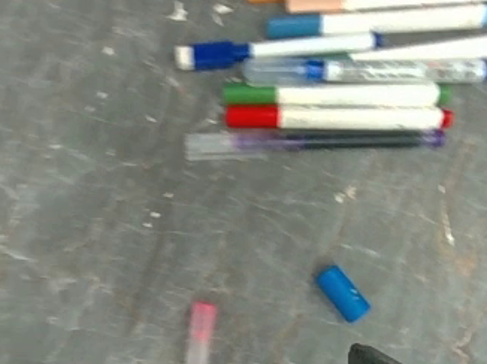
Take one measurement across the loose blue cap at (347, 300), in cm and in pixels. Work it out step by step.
True size ≈ 3.1 cm
Edges: (325, 270), (360, 317)
Size in the image = √((360 - 325)² + (317 - 270)²) = 59 px
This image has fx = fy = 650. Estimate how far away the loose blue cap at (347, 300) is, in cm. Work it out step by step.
Distance from the camera = focal length × true size / size in the image = 650 × 3.1 / 59 = 34.2 cm
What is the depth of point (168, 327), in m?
0.37
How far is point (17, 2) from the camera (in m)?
0.38
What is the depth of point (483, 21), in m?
0.35
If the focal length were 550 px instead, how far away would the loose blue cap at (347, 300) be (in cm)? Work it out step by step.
Distance from the camera = focal length × true size / size in the image = 550 × 3.1 / 59 = 28.9 cm
